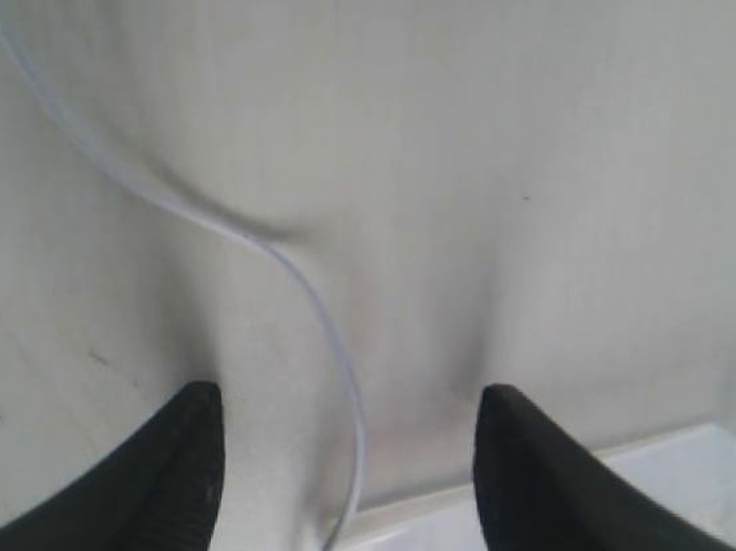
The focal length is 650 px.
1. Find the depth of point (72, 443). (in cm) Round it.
about 12 centimeters
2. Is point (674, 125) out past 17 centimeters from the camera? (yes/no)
no
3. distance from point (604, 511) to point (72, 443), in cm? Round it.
about 9 centimeters
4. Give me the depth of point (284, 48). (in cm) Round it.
about 10 centimeters
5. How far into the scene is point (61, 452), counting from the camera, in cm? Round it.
about 12 centimeters
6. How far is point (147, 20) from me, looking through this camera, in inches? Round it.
about 4 inches
